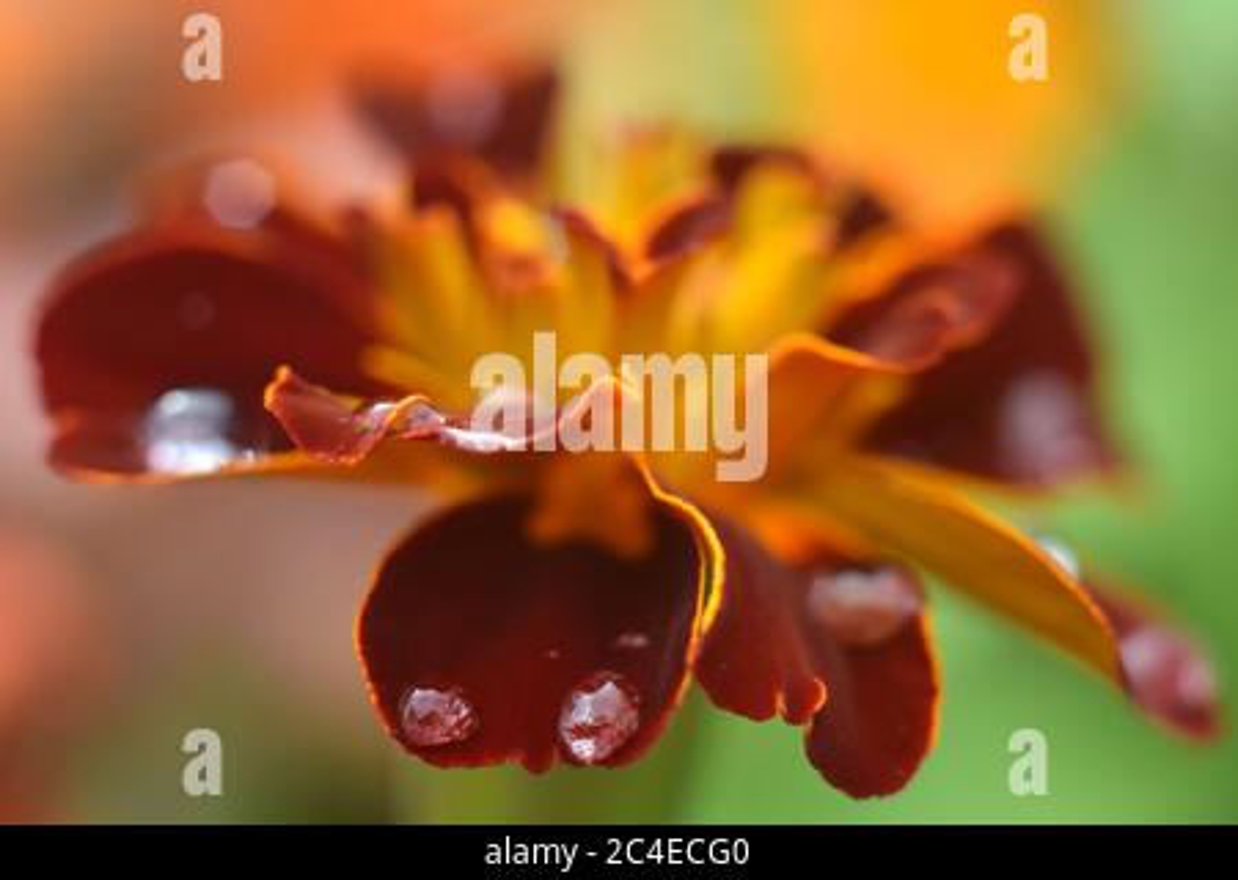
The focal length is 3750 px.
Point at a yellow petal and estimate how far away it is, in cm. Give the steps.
Pixel: (967, 551)
Edge pixels: (832, 468), (1115, 644)
Apparent span = √((1115 − 832)² + (644 − 468)²) = 333 px
Real span ≈ 1.2 cm
Depth = focal length × real span ÷ apparent span = 3750 × 1.2 ÷ 333 = 13.5 cm
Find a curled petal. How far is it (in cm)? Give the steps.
Pixel: (532, 639)
Edge pixels: (361, 658), (702, 614)
Apparent span = √((702 − 361)² + (658 − 614)²) = 344 px
Real span ≈ 1.2 cm
Depth = focal length × real span ÷ apparent span = 3750 × 1.2 ÷ 344 = 13.1 cm
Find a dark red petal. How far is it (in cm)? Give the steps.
Pixel: (193, 342)
Edge pixels: (45, 402), (359, 276)
Apparent span = √((359 − 45)² + (402 − 276)²) = 338 px
Real span ≈ 1.3 cm
Depth = focal length × real span ÷ apparent span = 3750 × 1.3 ÷ 338 = 14.4 cm
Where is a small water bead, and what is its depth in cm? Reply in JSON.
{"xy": [862, 603], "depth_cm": 14.1}
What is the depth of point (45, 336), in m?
0.143
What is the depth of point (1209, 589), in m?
0.182
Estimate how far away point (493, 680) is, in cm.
13.1
